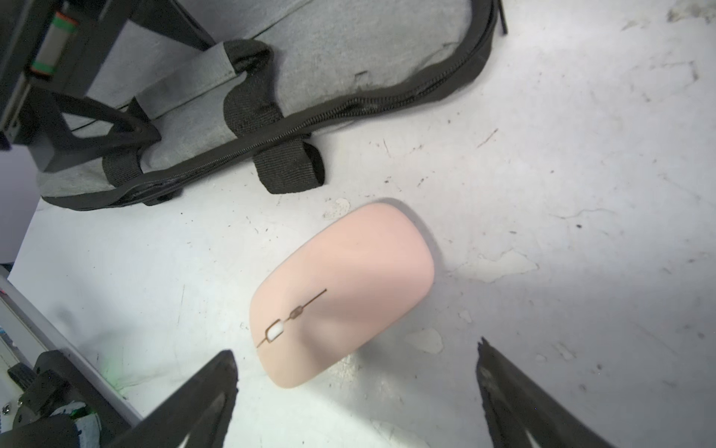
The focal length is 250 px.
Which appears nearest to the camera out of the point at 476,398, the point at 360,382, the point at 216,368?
the point at 216,368

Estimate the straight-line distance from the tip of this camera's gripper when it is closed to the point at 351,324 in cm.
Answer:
3.0

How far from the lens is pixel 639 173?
111 millimetres

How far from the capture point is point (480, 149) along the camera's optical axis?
5.37 inches

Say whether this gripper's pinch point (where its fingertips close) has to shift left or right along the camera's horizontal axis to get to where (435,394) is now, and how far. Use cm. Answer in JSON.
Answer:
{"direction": "right", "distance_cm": 3.9}

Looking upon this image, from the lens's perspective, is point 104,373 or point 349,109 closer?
point 349,109

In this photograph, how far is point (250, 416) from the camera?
0.514 feet

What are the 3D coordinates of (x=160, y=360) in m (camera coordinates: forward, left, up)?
(0.191, 0.148, -0.099)

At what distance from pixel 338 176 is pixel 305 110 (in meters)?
0.04

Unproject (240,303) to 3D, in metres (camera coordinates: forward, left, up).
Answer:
(0.174, 0.079, -0.053)

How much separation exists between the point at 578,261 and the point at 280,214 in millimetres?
166

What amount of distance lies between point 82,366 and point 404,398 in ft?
0.95

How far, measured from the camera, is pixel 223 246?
0.621 feet

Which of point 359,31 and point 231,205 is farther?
point 231,205

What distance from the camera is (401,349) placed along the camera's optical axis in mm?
133

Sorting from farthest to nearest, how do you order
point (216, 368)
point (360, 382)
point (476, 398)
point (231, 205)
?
point (231, 205), point (360, 382), point (476, 398), point (216, 368)

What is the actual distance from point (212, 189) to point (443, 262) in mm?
184

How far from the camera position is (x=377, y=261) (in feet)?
0.43

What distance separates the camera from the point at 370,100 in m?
0.13

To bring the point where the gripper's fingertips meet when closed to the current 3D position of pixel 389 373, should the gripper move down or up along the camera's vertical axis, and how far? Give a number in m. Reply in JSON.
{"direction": "down", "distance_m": 0.024}

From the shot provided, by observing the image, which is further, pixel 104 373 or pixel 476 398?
pixel 104 373

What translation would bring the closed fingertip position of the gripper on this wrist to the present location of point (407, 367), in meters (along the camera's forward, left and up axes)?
(0.035, -0.027, -0.020)

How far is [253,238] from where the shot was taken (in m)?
0.18

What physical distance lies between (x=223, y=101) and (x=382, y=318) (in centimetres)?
15.4

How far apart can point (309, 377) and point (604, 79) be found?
200mm

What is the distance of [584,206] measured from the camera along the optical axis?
0.380 feet

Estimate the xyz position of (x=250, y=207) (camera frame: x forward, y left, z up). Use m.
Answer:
(0.186, 0.077, 0.009)
